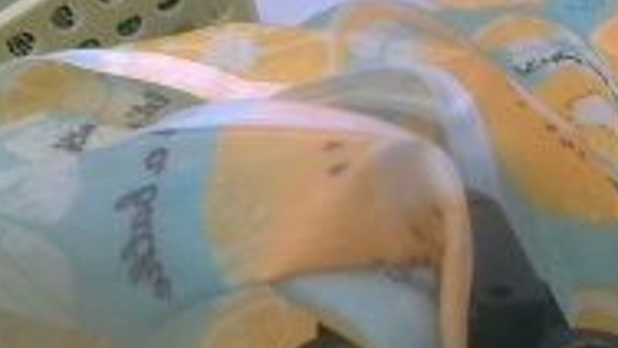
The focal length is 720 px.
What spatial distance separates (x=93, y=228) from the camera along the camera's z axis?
12.5 centimetres

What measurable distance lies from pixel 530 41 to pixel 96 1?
14.0 cm

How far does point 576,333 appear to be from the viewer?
0.074 m

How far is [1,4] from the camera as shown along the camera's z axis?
214 mm

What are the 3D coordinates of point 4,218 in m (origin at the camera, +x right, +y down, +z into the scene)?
(-0.054, 0.008, 0.132)

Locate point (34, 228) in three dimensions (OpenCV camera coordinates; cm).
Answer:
(-4.8, 1.0, 12.9)

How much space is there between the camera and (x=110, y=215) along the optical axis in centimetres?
12.4

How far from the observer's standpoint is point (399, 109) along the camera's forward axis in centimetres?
13.5

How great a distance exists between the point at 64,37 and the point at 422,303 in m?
0.165

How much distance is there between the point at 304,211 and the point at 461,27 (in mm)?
169

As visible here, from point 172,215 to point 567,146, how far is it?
0.096m

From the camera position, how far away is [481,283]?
84 millimetres

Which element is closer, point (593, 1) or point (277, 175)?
point (277, 175)

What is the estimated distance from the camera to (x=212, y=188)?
115mm

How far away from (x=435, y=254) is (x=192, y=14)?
16.8cm

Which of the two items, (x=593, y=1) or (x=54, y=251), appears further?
(x=593, y=1)

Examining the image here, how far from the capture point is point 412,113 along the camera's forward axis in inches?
5.30

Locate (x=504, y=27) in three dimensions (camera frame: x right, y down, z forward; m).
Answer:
(0.070, -0.052, 0.251)

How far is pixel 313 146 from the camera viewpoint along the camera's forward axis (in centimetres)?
10.8

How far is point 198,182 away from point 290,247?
0.023 meters
